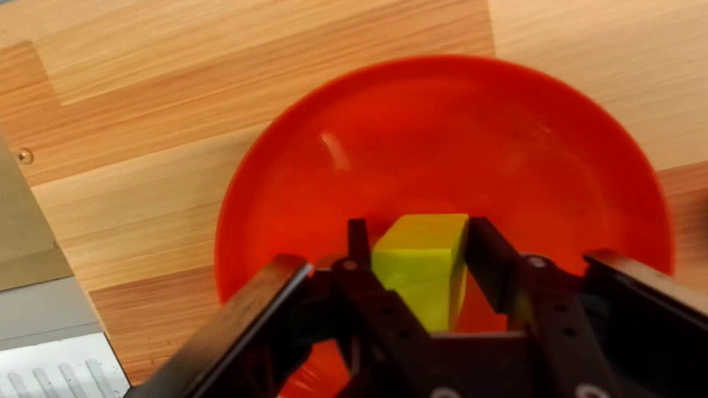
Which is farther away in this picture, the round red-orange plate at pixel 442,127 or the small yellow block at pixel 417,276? round red-orange plate
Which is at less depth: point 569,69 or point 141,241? point 569,69
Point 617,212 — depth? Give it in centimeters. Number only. 16.7
